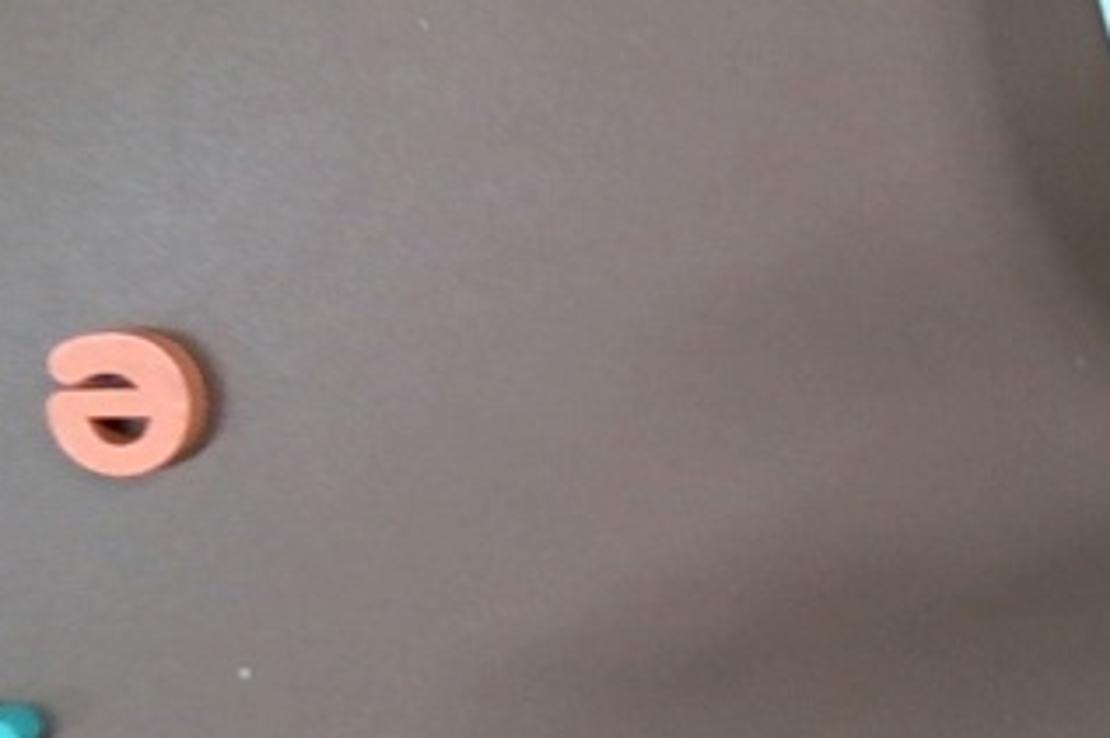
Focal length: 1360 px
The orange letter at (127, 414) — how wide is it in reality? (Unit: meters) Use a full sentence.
The real-world width of the orange letter at (127, 414) is close to 0.027 meters.
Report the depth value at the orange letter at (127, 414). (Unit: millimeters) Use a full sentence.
The orange letter at (127, 414) has a depth from the camera of 234 millimeters.
